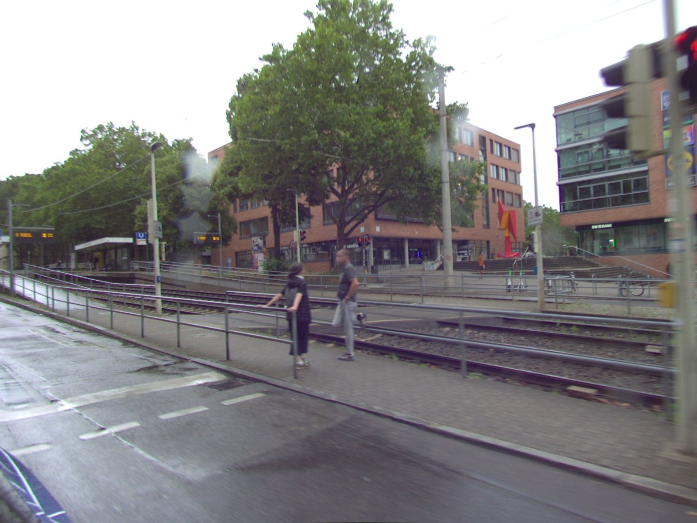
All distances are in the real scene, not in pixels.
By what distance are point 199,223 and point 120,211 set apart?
1480 centimetres

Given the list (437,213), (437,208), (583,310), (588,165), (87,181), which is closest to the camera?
(583,310)

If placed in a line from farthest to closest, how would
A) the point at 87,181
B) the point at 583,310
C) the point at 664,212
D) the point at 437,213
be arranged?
the point at 87,181 > the point at 664,212 > the point at 437,213 > the point at 583,310

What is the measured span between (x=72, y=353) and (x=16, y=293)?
17.2m

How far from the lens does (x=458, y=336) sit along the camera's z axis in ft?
33.8

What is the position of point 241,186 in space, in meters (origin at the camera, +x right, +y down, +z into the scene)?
(-7.51, -5.15, 31.01)

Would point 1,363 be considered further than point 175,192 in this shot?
No

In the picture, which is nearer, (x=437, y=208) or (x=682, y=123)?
(x=682, y=123)

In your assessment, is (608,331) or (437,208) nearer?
(608,331)

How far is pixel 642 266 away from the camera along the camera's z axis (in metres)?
37.3

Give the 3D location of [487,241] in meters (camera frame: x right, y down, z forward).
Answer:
(18.02, -2.47, 55.45)

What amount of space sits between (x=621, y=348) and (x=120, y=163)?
62594 millimetres

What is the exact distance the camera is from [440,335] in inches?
411

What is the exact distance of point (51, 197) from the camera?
59.0 metres

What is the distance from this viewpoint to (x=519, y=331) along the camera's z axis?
9.70 meters

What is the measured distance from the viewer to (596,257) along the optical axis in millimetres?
40068

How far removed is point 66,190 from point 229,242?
2401 cm

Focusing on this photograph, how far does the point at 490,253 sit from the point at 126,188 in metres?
44.7

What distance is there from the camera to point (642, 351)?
25.9 feet

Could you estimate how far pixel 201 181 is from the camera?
4483 cm

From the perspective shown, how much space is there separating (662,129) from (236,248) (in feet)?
189

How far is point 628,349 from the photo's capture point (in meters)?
8.13

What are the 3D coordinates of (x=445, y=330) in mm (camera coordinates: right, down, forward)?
(2529, 1729, 11159)
